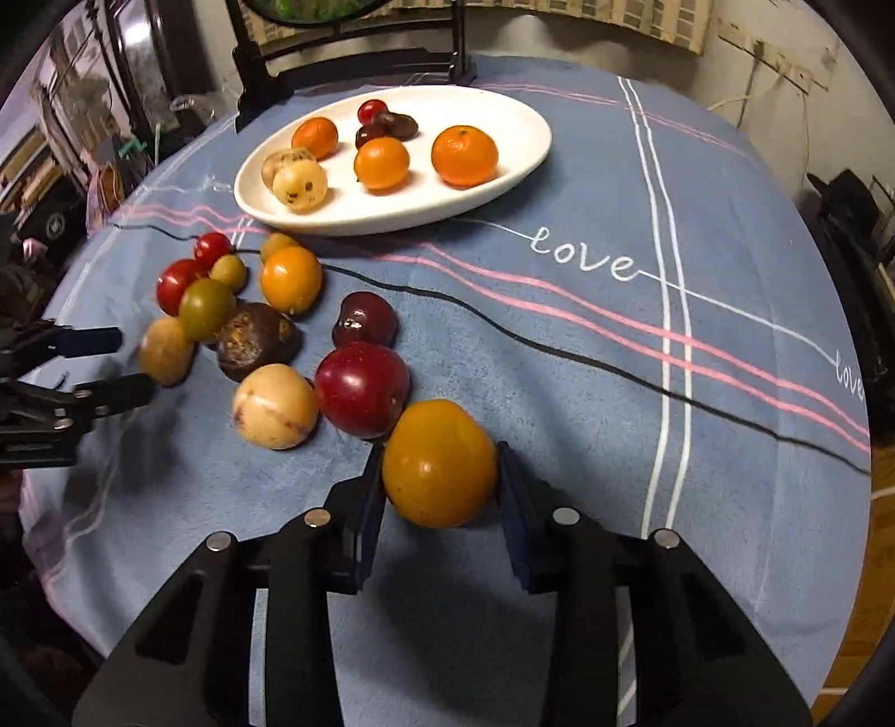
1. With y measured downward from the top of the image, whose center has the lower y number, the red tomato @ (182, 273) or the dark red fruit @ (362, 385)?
the red tomato
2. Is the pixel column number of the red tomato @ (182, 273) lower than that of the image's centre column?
yes
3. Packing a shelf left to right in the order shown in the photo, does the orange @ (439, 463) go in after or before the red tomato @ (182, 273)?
after
